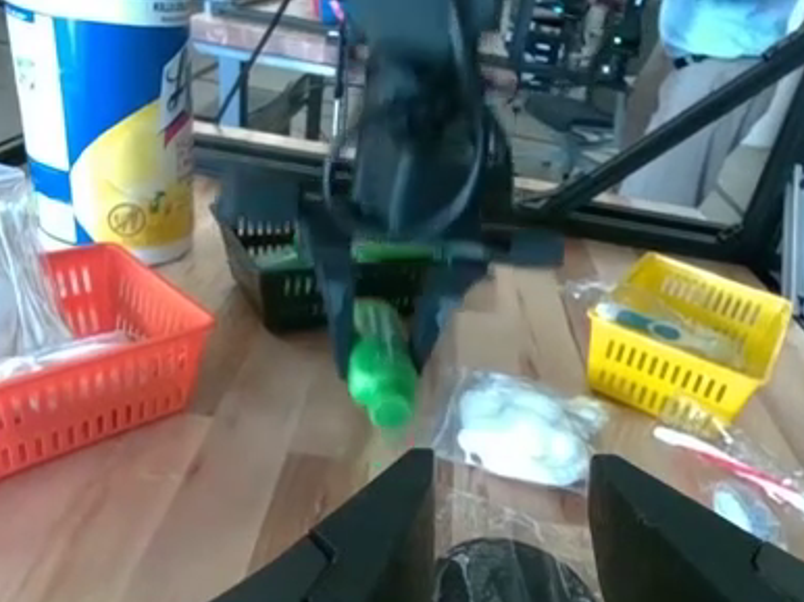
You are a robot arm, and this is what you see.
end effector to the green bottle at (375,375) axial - 0.238 metres
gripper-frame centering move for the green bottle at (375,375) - left 0.051 metres, then down 0.066 metres
